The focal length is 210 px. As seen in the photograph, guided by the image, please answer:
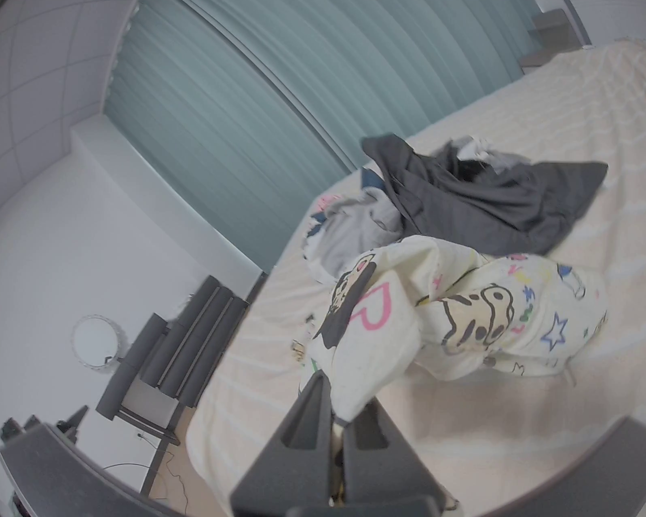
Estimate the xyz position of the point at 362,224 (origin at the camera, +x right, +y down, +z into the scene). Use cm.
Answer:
(7.9, -6.7, 40.7)

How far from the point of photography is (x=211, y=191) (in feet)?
6.139

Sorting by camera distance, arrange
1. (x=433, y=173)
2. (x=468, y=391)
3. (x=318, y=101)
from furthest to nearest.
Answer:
(x=318, y=101)
(x=433, y=173)
(x=468, y=391)

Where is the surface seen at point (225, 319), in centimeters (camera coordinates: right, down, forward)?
(-100.3, 62.7, 199.2)

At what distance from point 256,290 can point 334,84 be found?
2133 mm

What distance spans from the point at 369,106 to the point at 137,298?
8.462 ft

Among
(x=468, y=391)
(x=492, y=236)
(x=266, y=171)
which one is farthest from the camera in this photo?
(x=266, y=171)

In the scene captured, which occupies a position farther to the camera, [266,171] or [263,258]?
[263,258]

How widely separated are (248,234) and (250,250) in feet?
0.765

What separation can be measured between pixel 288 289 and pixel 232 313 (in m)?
1.687

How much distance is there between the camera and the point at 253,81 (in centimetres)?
112.7

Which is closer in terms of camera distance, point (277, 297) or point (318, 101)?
point (277, 297)

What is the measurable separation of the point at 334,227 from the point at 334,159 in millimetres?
1130

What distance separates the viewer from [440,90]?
921mm

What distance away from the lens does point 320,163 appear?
1.465 metres

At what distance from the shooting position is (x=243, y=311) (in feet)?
7.108

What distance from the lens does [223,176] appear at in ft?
5.664

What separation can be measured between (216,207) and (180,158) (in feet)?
2.020

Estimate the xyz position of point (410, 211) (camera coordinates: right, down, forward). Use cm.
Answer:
(15.4, -8.2, 34.6)

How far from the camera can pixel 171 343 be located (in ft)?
5.052

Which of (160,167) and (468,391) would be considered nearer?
(468,391)

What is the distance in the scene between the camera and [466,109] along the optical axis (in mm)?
692

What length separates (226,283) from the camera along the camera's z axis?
2138mm
